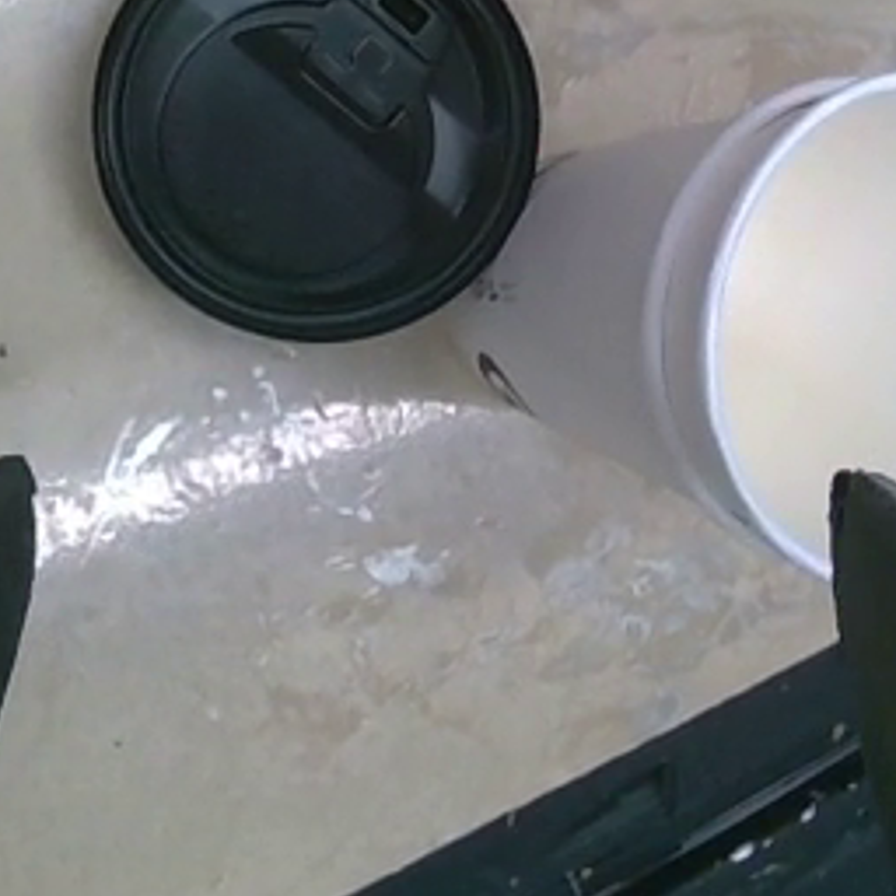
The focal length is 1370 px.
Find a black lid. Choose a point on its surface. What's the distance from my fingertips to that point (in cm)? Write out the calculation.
Where the fingertips would meet: at (426, 496), depth ≈ 14.8 cm
Black lid: at (313, 110), depth ≈ 29.6 cm
Forward = object depth − fingertip depth = 29.6 − 14.8 = 14.8 cm
Right of the fingertips ≈ -3.3 cm
Down from the fingertips ≈ -5.9 cm
Straight-line distance = √(forward² + right² + down²) = √(14.8² + (-3.3)² + (-5.9)²) = 16.3 cm
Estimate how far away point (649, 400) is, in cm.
22.8
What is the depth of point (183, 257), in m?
0.286
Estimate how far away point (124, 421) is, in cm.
29.6
